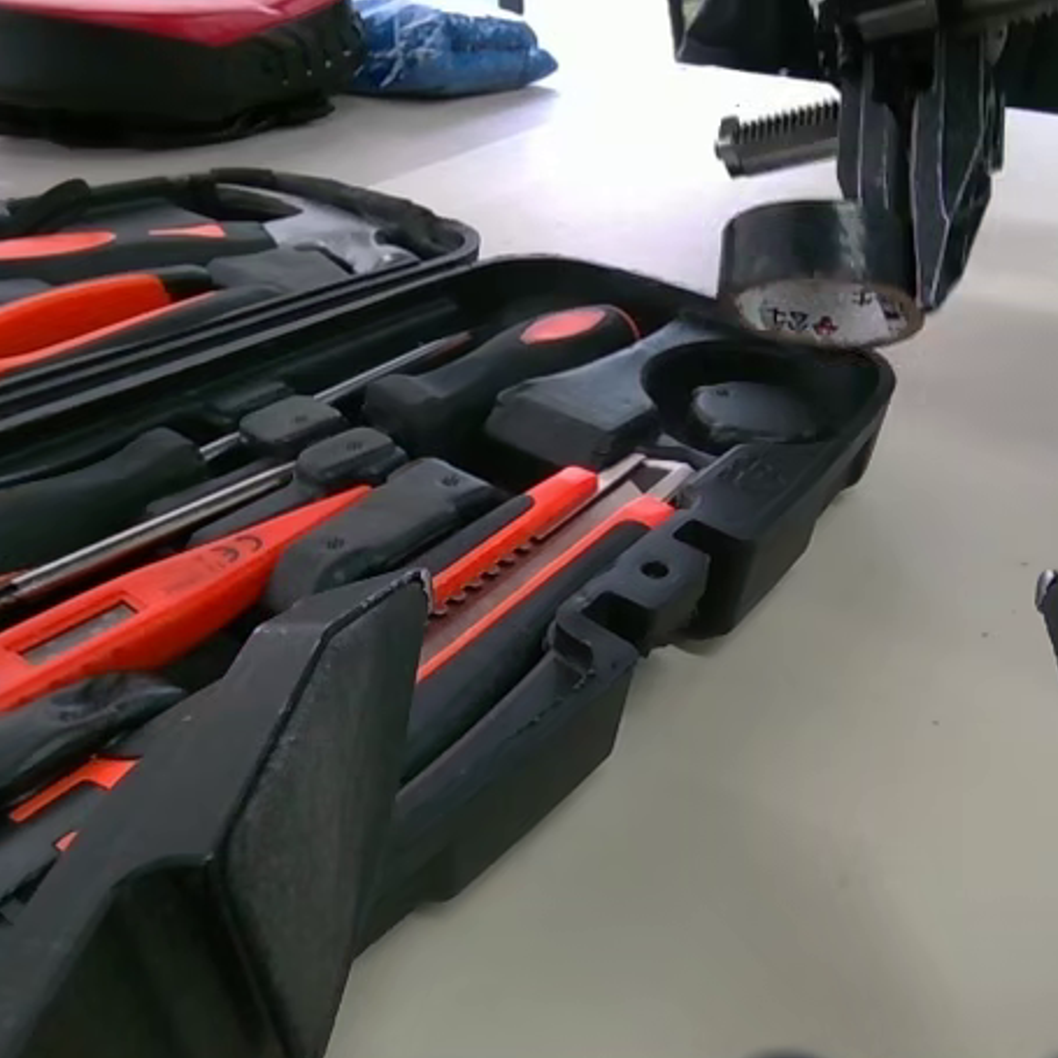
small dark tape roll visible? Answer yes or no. Yes.
